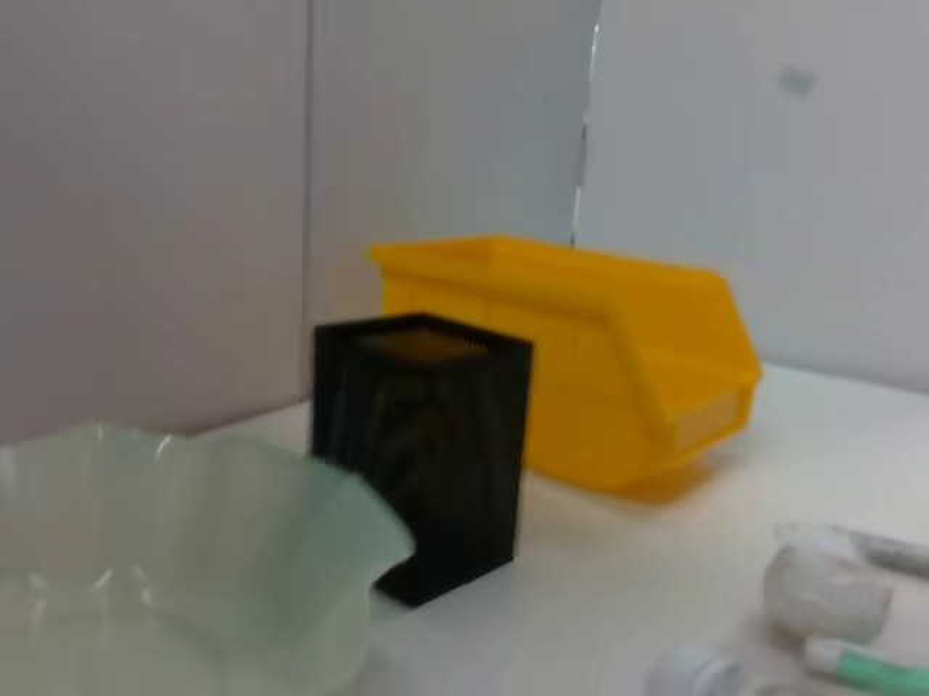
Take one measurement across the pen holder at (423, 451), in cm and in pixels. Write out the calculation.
True size ≈ 13.9 cm
Opposite edges: (414, 607), (424, 315)
Apparent size = sqrt((424 - 414)^2 + (607 - 315)^2) = 292 px
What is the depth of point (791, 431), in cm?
64.6
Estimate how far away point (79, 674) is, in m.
0.309
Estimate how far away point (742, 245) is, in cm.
85.4
